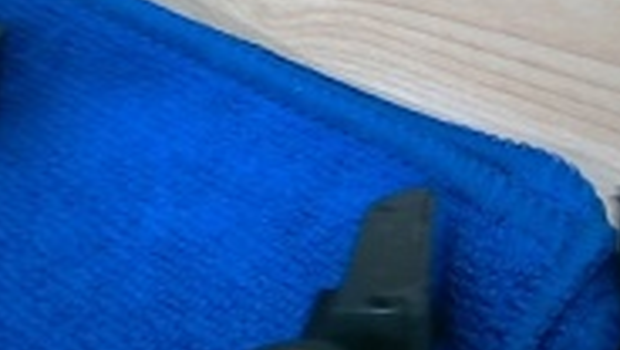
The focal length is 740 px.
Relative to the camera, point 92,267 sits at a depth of 109 mm.
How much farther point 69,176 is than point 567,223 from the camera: 32 mm.
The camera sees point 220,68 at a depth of 126 mm.
